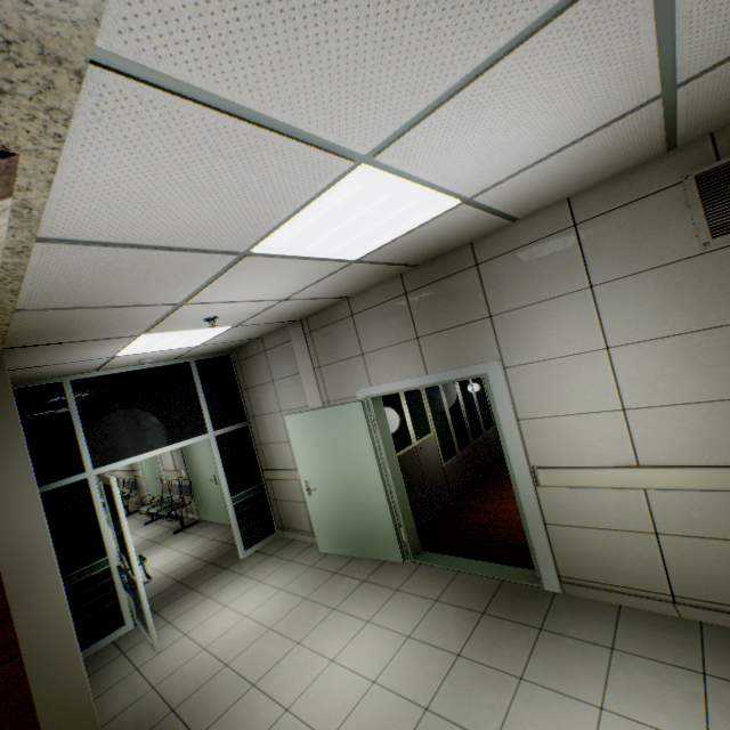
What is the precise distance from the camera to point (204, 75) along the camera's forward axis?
959 mm

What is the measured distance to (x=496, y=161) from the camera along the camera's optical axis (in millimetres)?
1874

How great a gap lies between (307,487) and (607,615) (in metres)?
3.58

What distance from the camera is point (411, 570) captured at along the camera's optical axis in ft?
14.0

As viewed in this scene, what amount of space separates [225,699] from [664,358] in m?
4.44

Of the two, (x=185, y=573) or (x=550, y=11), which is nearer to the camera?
(x=550, y=11)

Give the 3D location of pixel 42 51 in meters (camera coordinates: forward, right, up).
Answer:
(0.72, -0.63, 0.62)

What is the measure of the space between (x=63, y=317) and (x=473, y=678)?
391 centimetres

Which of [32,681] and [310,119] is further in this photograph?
[32,681]

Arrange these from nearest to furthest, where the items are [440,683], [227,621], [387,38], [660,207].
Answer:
[387,38] < [660,207] < [440,683] < [227,621]

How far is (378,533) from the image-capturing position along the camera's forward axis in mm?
4582

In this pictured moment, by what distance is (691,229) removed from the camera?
7.85ft

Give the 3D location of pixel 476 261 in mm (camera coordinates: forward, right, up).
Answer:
(3342, 1018, 945)

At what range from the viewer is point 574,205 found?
2.79 m

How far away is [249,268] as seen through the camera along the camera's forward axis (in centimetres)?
248

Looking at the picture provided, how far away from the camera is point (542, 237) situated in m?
2.96

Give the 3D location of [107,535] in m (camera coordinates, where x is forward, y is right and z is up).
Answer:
(4.61, -3.25, -2.15)

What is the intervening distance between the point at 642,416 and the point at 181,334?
4324 mm

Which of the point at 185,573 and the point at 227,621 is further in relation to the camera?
the point at 185,573

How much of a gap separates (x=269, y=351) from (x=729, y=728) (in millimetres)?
5475

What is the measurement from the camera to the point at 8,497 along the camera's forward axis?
105 inches

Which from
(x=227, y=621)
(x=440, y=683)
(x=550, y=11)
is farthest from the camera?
(x=227, y=621)

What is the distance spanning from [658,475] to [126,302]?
13.1 feet
